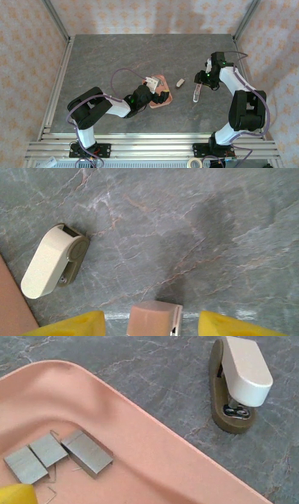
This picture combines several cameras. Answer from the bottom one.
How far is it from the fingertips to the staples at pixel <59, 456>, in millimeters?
My estimate: 96 millimeters.
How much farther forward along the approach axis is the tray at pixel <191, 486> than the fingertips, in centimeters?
That'd be 4.8 centimeters.
